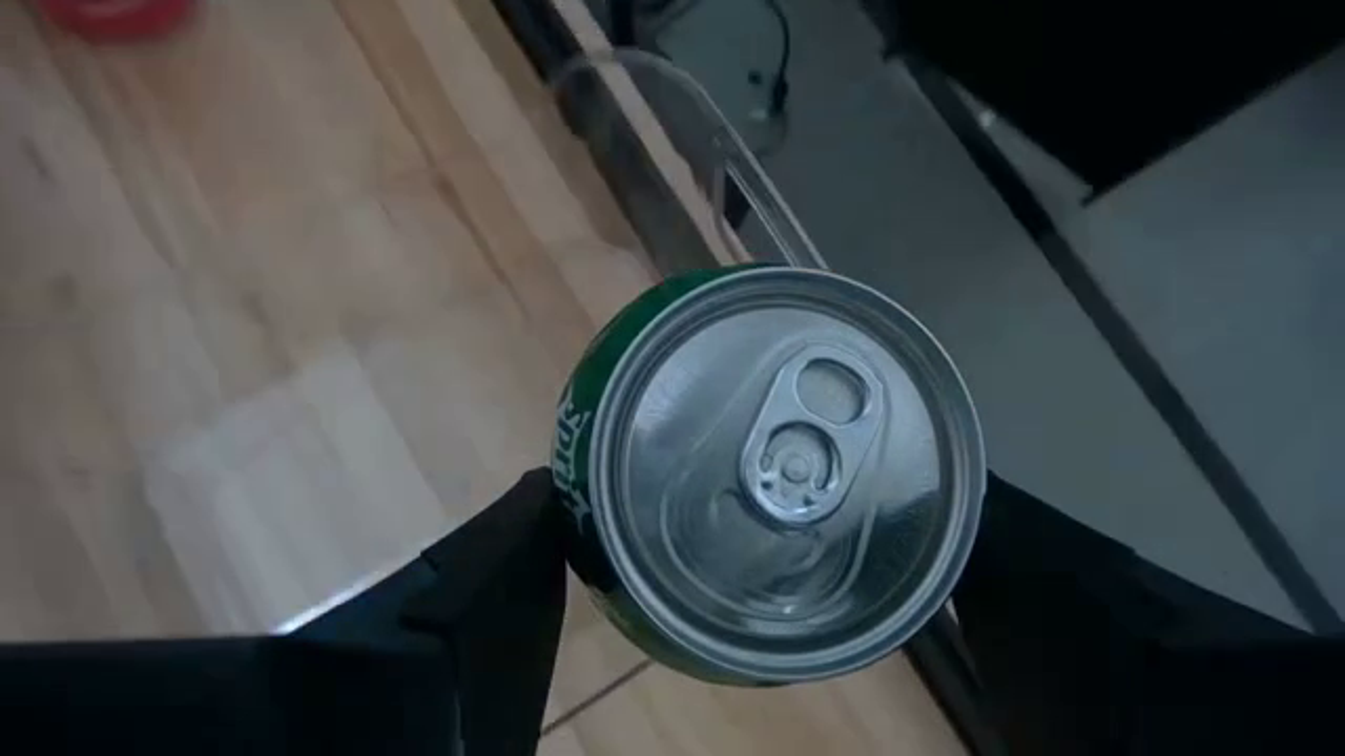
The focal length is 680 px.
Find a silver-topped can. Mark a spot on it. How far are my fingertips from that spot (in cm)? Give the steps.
Where the fingertips would meet: at (745, 496), depth ~ 10.9 cm
Silver-topped can: at (768, 458), depth ~ 8.7 cm
Forward = object depth - fingertip depth = 8.7 - 10.9 = -2.2 cm
Right of the fingertips ~ 0.1 cm
Down from the fingertips ~ -0.8 cm
Total distance = sqrt(forward**2 + right**2 + down**2) = sqrt((-2.2)**2 + 0.1**2 + (-0.8)**2) = 2.3 cm
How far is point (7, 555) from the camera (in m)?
0.244
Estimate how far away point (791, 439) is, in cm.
8.8
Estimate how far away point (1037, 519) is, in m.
0.083
